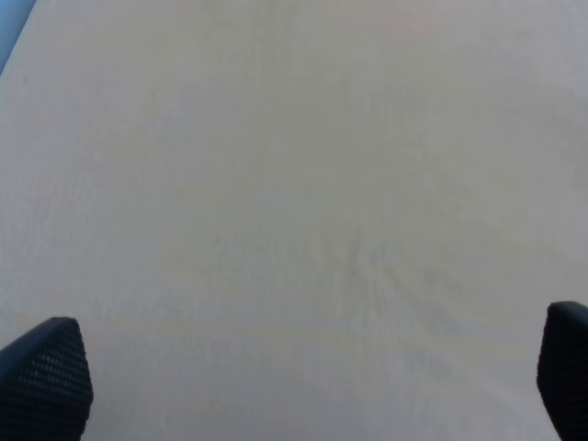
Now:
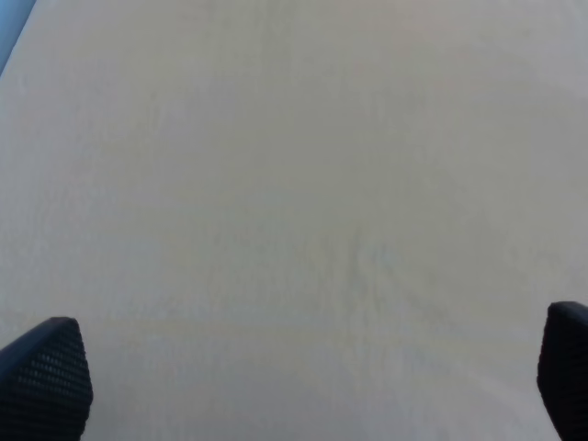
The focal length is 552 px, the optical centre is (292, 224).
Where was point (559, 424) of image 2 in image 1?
on the gripper
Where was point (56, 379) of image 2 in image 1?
on the gripper
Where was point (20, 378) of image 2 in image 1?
on the gripper
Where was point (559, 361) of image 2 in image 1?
on the gripper
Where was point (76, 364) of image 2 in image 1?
on the gripper
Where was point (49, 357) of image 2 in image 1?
on the gripper
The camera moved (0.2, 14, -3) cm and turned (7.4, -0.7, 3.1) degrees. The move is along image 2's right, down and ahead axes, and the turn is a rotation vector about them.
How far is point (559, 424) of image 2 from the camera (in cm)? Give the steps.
Match in image 1: it moves with the camera, so can't triangulate
Depth by eye ~ 10.9 cm
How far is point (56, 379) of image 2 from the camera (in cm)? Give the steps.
Match in image 1: it moves with the camera, so can't triangulate
Depth by eye ~ 11.2 cm
